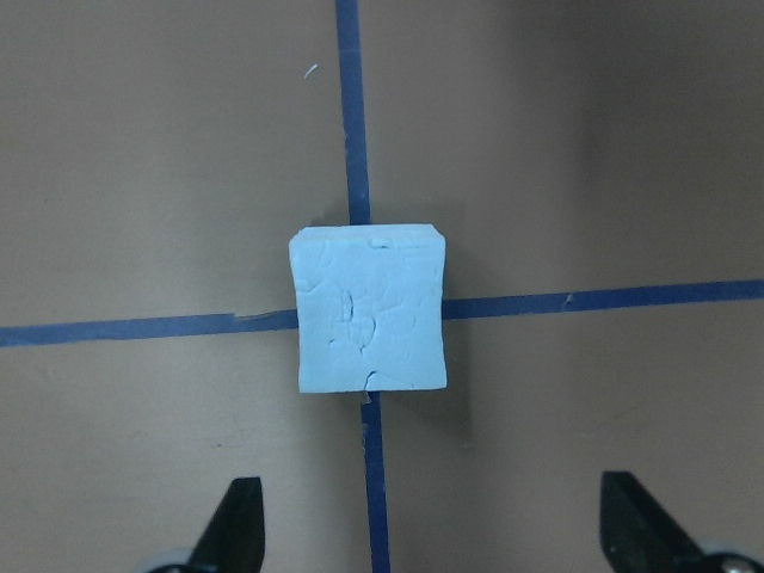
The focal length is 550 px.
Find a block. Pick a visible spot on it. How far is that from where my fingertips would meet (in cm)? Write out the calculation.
Where the fingertips would meet: at (428, 487), depth: about 16.0 cm
Block: at (367, 279), depth: about 20.7 cm
Forward = object depth - fingertip depth = 20.7 - 16.0 = 4.7 cm
Right of the fingertips: about -1.9 cm
Down from the fingertips: about -6.1 cm
Distance = sqrt(forward^2 + right^2 + down^2) = sqrt(4.7^2 + (-1.9)^2 + (-6.1)^2) = 7.9 cm
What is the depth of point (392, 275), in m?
0.207
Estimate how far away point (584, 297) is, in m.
0.272
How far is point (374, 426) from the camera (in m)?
0.283
